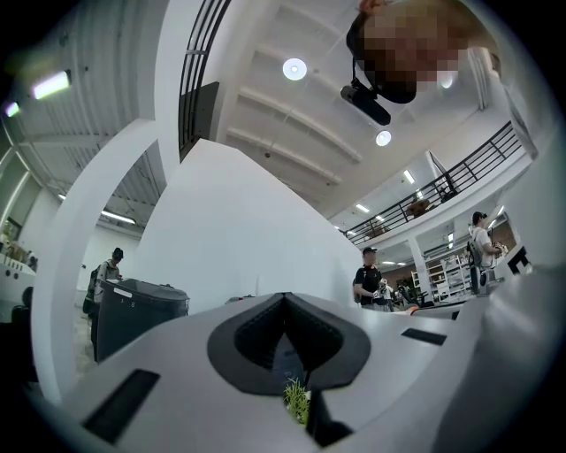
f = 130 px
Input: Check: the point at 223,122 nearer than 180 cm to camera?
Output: no
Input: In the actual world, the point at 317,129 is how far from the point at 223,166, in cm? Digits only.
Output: 390.7
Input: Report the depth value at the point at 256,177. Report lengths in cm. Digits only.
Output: 231.6
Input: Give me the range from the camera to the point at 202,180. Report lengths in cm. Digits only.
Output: 175.4
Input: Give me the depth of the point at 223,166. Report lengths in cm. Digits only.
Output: 204.6
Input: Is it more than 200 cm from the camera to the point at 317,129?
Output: yes
